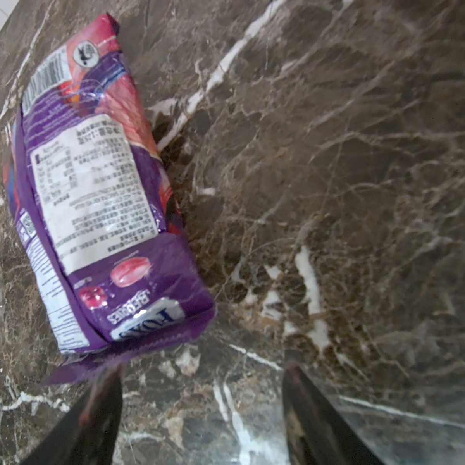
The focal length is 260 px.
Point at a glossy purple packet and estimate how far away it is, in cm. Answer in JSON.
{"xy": [125, 294], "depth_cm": 11.2}
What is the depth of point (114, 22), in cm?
12.8
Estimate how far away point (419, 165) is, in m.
0.091
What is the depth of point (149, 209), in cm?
11.8
